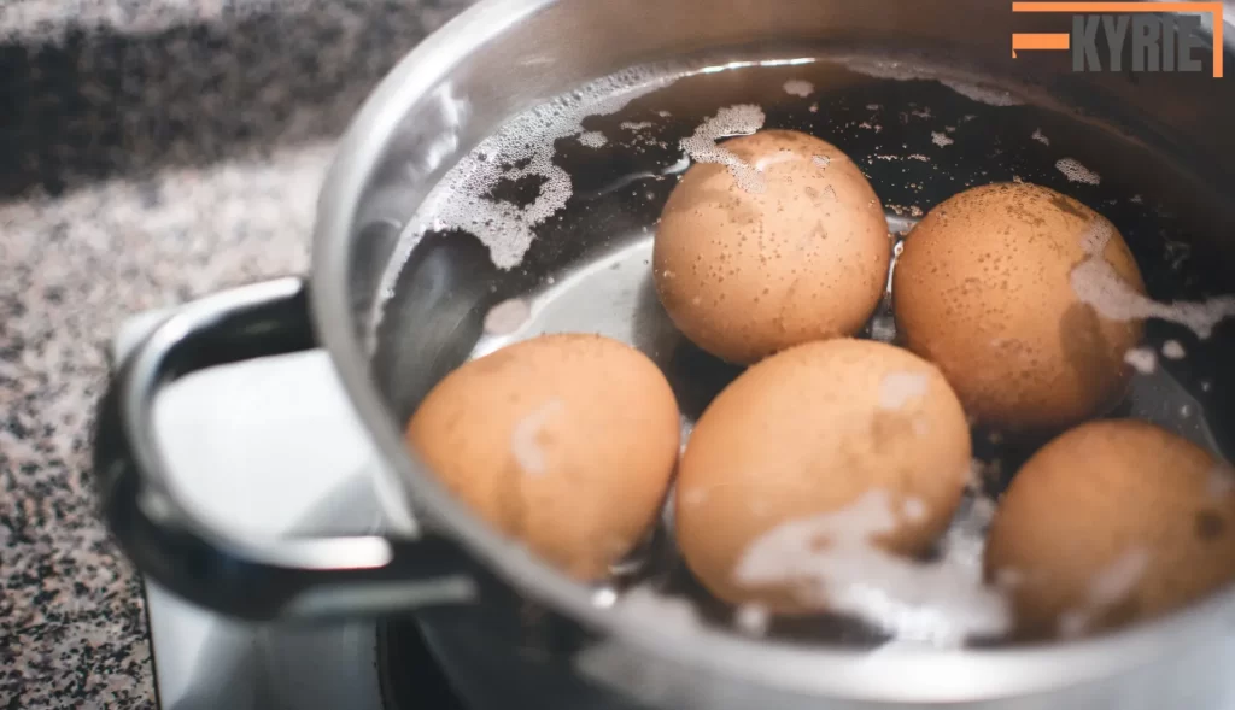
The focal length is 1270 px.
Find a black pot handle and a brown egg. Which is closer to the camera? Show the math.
Black pot handle: pixel (212, 549), depth ≈ 18.7 cm
Brown egg: pixel (818, 457), depth ≈ 22.8 cm
Depths: 18.7 < 22.8
Closer to the camera: black pot handle
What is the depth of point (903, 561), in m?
0.23
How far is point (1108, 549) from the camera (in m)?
0.22
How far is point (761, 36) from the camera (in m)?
0.31
